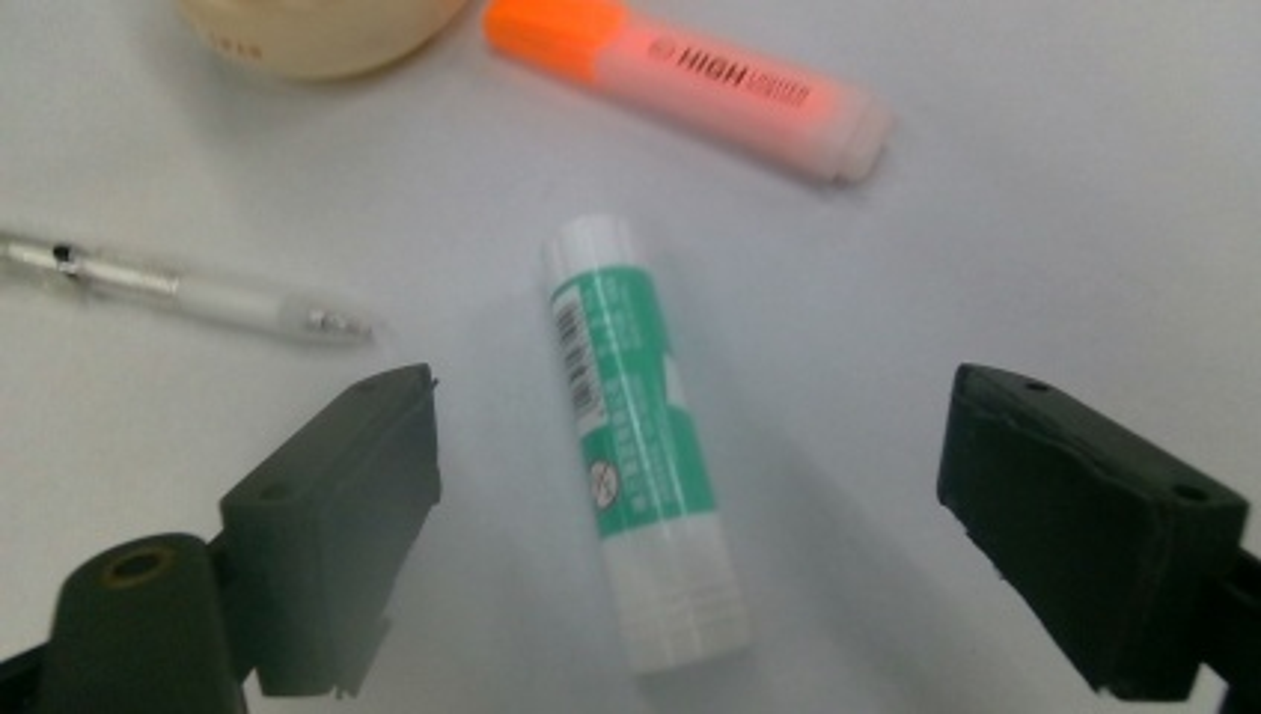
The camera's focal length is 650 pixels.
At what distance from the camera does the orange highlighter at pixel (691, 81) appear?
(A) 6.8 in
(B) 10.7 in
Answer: A
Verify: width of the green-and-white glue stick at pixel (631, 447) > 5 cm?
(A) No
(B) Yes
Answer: A
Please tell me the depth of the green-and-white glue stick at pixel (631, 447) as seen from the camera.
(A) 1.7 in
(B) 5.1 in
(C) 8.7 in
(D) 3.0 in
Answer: B
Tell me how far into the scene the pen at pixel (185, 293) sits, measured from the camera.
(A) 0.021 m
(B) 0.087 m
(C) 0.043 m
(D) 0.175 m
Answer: D
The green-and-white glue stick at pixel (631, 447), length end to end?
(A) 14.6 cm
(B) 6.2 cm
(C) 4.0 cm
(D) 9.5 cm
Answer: D
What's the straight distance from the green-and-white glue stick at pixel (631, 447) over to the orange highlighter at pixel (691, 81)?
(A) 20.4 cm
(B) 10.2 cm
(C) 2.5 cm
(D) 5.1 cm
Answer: B
